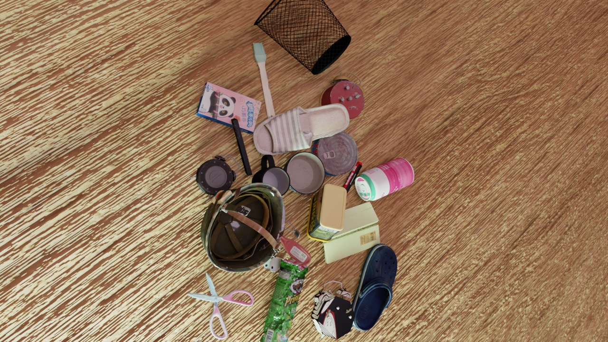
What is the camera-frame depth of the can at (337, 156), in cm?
124.5
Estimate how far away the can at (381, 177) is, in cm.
128.1
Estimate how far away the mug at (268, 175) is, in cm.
113.8
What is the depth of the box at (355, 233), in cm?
124.8
